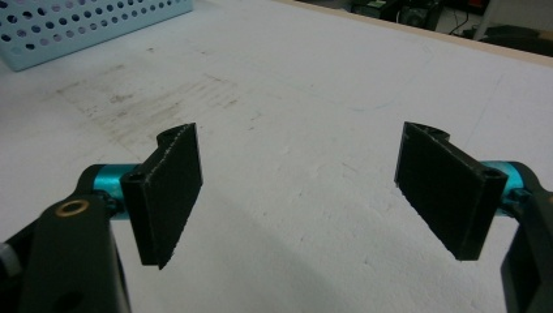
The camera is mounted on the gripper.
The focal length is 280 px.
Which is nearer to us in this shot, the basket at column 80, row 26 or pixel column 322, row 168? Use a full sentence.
Between the basket at column 80, row 26 and pixel column 322, row 168, the one that comes first in depth is pixel column 322, row 168.
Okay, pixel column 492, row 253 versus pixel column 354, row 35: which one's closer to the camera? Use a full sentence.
Looking at pixel column 492, row 253 and pixel column 354, row 35, what sits nearer the lens is pixel column 492, row 253.
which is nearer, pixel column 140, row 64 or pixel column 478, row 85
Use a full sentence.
In the comparison between pixel column 140, row 64 and pixel column 478, row 85, the closer to the camera is pixel column 478, row 85.
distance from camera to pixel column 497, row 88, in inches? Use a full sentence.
The distance between the lens and pixel column 497, row 88 is 10.9 in.
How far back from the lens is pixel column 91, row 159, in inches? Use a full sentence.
The range from the camera to pixel column 91, row 159 is 8.8 in.
